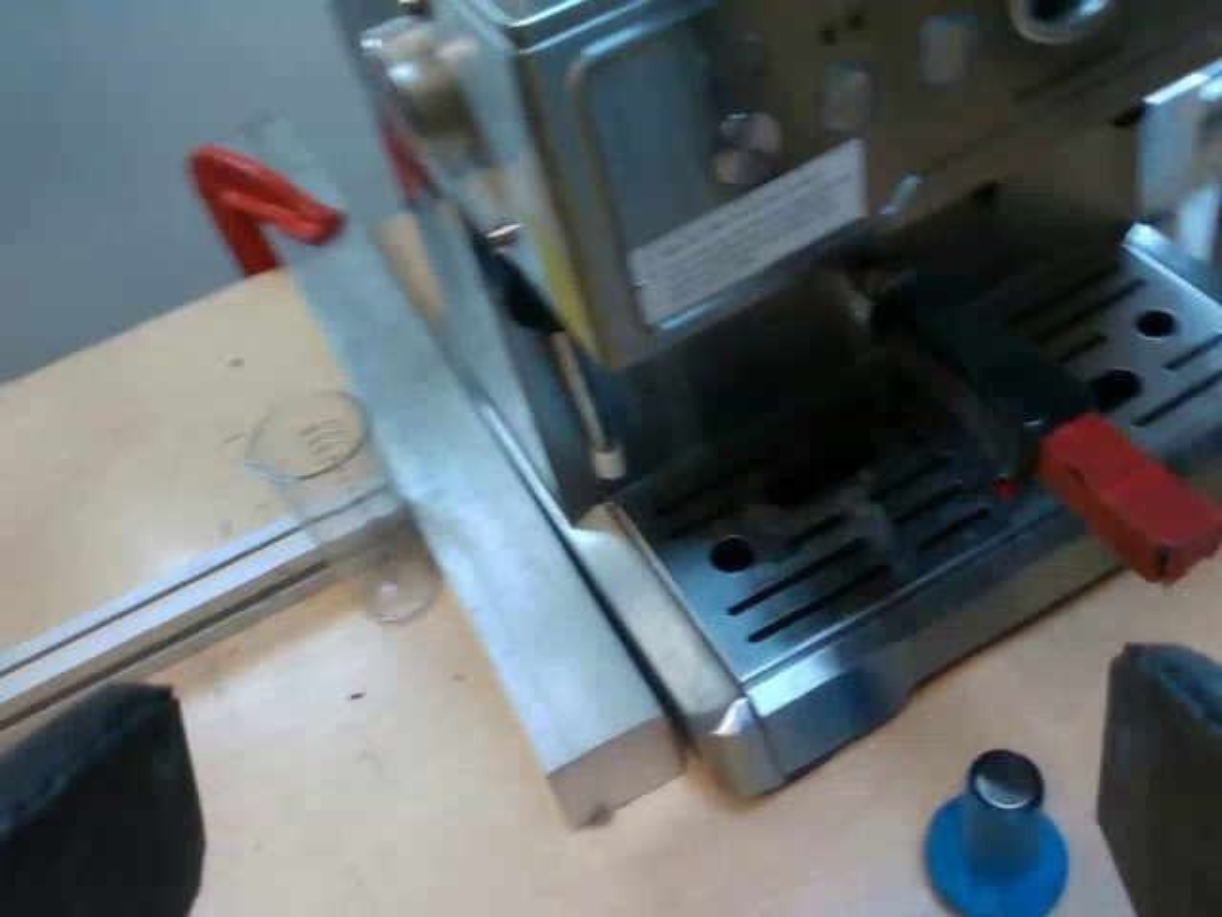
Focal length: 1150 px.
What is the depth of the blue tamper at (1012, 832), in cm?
40.6
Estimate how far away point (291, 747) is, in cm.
52.7
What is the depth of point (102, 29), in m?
0.87
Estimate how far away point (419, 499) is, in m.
0.54
